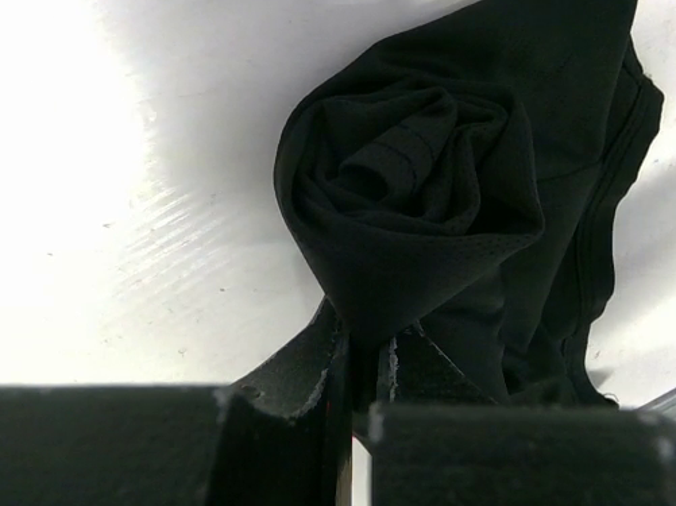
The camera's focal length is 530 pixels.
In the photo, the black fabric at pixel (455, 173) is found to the right of the gripper.
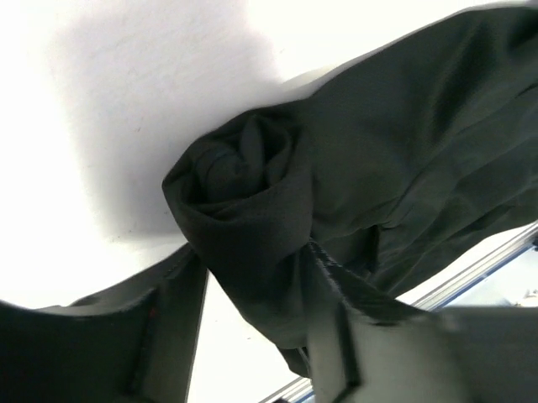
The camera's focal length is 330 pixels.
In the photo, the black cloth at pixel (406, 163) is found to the right of the gripper.
